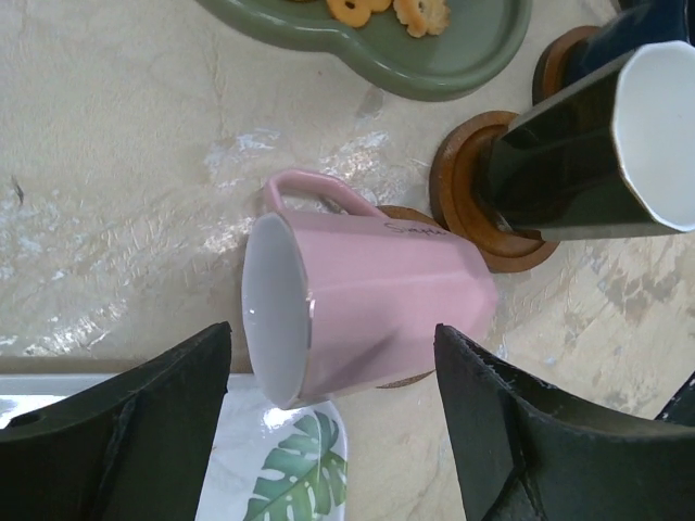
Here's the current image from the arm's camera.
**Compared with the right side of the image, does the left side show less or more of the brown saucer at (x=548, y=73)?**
Less

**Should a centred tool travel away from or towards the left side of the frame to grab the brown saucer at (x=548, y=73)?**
Away from

